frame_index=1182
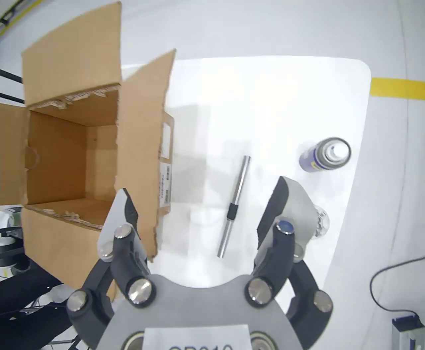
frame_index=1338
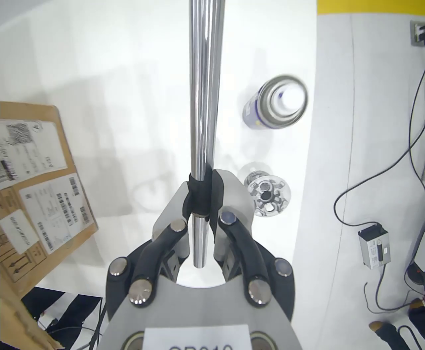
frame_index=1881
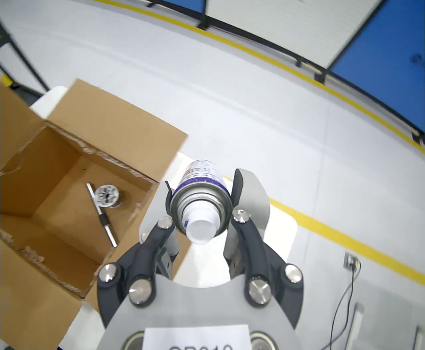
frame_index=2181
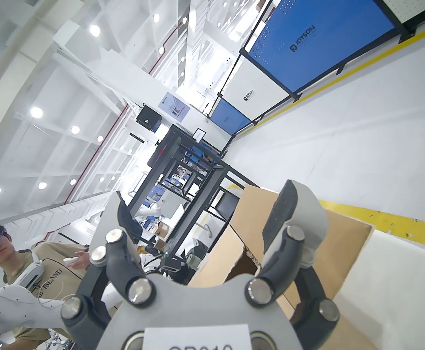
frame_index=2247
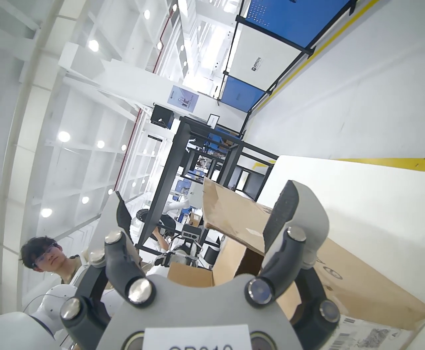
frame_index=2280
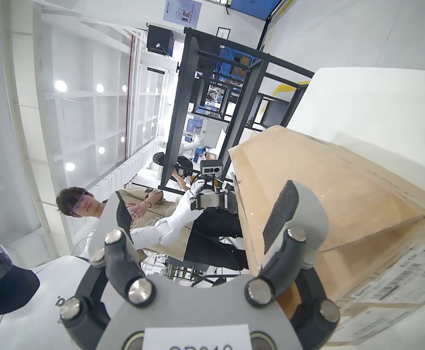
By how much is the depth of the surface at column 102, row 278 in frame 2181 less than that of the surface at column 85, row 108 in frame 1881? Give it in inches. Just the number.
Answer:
10.3
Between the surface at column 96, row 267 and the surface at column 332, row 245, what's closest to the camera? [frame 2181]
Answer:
surface at column 96, row 267
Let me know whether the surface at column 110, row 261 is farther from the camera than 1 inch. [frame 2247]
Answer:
yes
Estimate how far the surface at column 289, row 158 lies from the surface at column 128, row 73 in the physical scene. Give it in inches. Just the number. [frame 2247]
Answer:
162.9
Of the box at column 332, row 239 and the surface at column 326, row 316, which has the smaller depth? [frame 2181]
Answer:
surface at column 326, row 316
